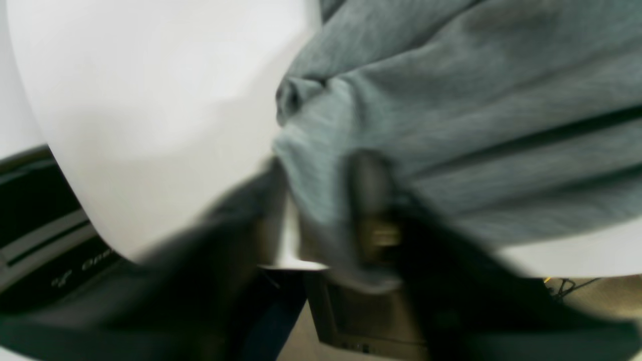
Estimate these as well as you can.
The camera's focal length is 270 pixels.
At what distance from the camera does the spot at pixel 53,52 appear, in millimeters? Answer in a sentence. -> From where the picture was taken, the spot at pixel 53,52 is about 219 millimetres away.
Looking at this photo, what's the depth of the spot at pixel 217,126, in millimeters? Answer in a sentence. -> Looking through the camera, the spot at pixel 217,126 is about 195 millimetres away.
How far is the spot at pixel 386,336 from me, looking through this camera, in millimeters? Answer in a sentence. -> Measured from the camera, the spot at pixel 386,336 is 626 millimetres away.
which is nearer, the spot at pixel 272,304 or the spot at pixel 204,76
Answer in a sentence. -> Comparing how far the spot at pixel 272,304 and the spot at pixel 204,76 are from the camera, the nearer is the spot at pixel 204,76.
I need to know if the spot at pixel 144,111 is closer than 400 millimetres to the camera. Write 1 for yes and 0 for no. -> 1
